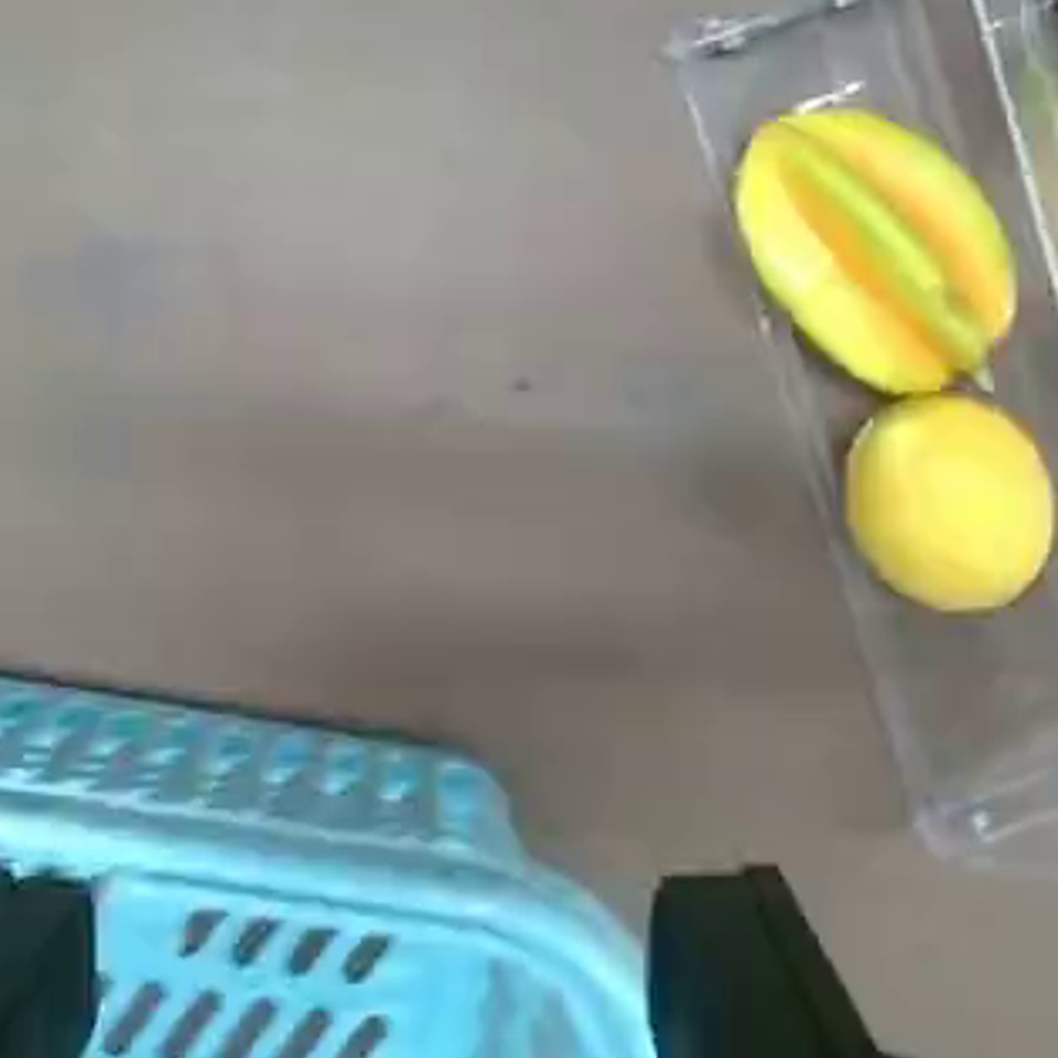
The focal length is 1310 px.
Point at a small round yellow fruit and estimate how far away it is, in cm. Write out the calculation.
Position in the image: (951, 500)
Endpoints: (950, 392), (950, 611)
Size in the image = 611 − 392 = 219 px
Actual size ≈ 7.3 cm
Distance = focal length × actual size / size in the image = 1310 × 7.3 / 219 = 43.7 cm
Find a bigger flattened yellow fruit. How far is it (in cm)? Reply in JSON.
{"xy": [877, 244], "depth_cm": 40.2}
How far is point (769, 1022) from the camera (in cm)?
10.5
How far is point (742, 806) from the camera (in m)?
0.498
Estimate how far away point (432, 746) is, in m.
0.493
